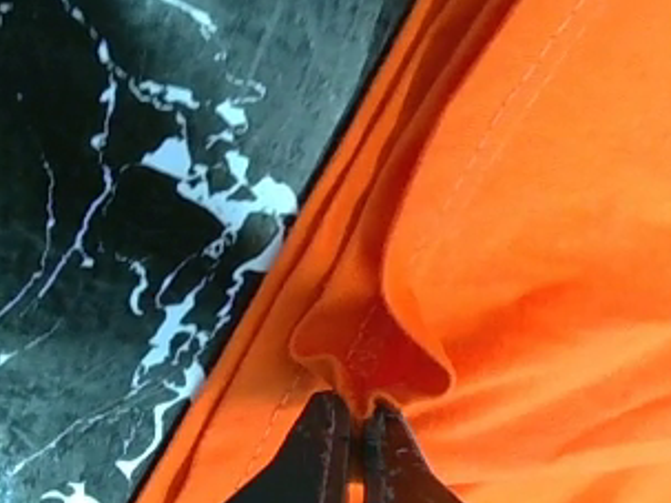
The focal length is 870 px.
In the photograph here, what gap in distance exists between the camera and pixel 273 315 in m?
0.143

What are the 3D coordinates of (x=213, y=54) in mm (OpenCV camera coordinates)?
(-16, -26, 117)

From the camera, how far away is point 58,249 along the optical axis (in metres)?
0.122

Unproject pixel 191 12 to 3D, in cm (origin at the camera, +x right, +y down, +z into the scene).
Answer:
(-1.8, -3.0, 11.2)

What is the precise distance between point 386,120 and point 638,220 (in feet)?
0.186

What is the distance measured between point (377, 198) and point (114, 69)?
0.045 m

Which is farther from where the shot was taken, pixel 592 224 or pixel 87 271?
pixel 592 224

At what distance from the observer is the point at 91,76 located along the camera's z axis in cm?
11.1

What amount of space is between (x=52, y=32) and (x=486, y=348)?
91mm

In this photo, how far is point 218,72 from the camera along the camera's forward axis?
118 mm

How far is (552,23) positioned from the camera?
4.97 inches

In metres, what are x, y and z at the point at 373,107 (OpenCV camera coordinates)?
(0.006, -0.021, 0.130)

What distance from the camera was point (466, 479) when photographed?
0.174 m

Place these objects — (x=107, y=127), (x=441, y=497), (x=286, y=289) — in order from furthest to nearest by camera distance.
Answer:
(x=286, y=289) → (x=107, y=127) → (x=441, y=497)

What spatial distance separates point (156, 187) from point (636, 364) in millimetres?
108

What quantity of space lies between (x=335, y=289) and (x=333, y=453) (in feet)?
0.120

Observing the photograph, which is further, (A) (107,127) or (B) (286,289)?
(B) (286,289)

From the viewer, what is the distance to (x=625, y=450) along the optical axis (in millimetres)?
189

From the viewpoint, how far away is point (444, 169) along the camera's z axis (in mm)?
135

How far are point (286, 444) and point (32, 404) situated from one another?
4.5 centimetres

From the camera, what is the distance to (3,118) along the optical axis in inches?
4.32

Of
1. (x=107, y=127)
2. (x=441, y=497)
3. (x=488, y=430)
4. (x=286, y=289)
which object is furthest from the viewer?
(x=488, y=430)

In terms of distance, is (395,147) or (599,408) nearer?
(395,147)
